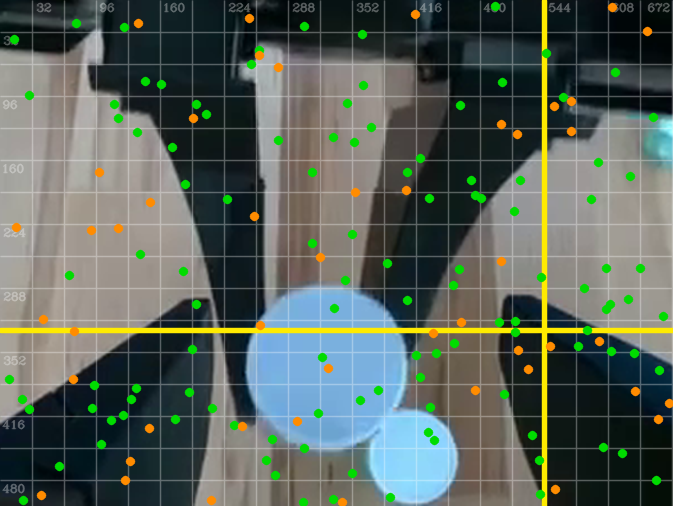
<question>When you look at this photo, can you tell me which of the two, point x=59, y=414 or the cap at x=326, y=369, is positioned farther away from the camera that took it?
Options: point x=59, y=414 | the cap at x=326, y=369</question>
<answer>the cap at x=326, y=369</answer>
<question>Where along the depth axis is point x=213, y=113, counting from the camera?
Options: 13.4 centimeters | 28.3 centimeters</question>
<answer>13.4 centimeters</answer>
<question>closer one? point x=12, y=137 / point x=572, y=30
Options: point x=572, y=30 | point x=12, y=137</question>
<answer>point x=572, y=30</answer>
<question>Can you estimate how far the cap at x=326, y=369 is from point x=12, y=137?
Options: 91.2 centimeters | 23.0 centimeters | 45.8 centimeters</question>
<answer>23.0 centimeters</answer>
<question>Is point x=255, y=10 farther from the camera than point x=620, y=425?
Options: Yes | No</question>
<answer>Yes</answer>
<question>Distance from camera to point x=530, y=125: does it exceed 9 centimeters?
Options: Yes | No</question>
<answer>Yes</answer>
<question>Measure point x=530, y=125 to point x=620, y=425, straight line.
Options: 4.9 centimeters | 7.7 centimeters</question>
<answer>7.7 centimeters</answer>
